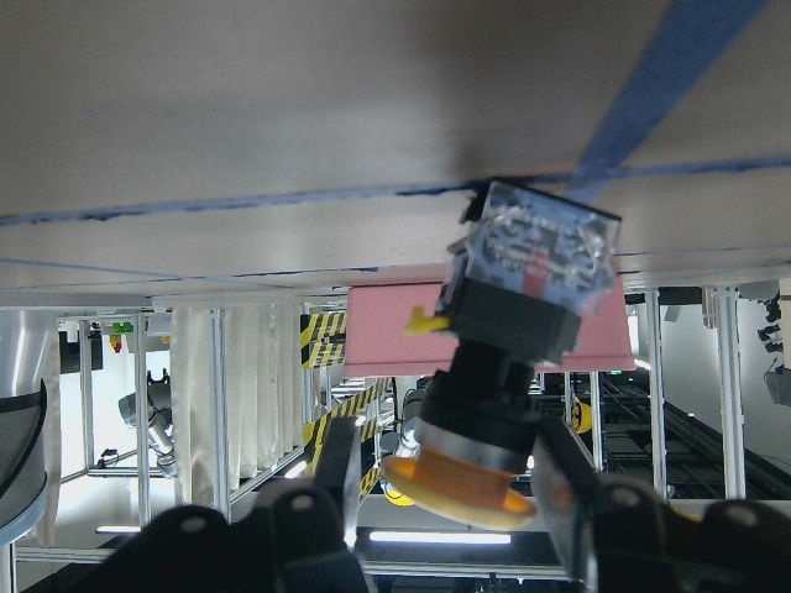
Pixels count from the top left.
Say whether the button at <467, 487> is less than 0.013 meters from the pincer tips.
No
